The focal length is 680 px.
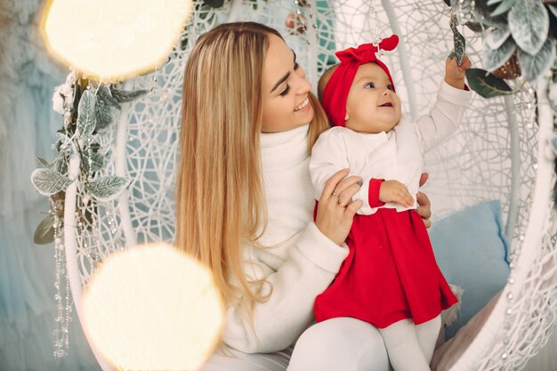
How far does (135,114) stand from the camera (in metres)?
1.75

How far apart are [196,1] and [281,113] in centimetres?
52

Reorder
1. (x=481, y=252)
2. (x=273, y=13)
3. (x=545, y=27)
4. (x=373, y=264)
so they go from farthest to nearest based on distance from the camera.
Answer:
(x=273, y=13), (x=481, y=252), (x=373, y=264), (x=545, y=27)

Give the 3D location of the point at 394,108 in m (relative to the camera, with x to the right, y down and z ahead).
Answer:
(0.24, -0.16, 1.42)

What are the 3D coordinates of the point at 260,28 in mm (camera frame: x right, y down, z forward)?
(-39, -339, 1475)

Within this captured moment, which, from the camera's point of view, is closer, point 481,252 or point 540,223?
point 540,223

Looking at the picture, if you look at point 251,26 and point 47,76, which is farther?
point 47,76

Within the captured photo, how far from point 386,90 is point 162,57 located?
56 cm

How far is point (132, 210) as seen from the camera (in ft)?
7.58

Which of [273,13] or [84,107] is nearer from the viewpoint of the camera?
[84,107]

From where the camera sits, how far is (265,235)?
1496mm

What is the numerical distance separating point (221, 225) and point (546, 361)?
44.6 inches

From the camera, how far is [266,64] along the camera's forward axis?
143 centimetres

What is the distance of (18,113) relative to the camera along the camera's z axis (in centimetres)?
207

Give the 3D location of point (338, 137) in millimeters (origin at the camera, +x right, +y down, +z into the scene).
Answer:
(124, -99, 1409)

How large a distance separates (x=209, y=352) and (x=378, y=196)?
19.5 inches

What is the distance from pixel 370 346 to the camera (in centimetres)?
128

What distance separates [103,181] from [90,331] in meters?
0.32

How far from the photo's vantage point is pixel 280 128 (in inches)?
58.7

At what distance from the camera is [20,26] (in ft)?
6.77

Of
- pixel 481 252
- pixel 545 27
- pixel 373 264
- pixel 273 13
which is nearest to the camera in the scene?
pixel 545 27

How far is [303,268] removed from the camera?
1.37 meters

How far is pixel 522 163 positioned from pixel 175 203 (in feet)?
3.29
